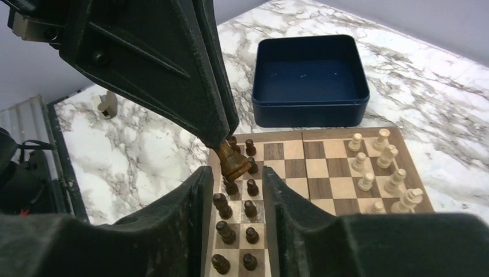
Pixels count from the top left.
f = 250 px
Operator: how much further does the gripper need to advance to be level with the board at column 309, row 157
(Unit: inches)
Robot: 5.1 inches.
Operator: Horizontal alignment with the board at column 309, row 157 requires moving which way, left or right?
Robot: Right.
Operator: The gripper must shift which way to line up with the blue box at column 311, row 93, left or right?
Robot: Right.
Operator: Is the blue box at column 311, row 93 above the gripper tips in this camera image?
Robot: Yes.
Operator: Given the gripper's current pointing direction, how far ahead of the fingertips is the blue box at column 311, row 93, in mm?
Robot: 289 millimeters.
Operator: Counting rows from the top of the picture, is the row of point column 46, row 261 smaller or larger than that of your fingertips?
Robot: Larger.
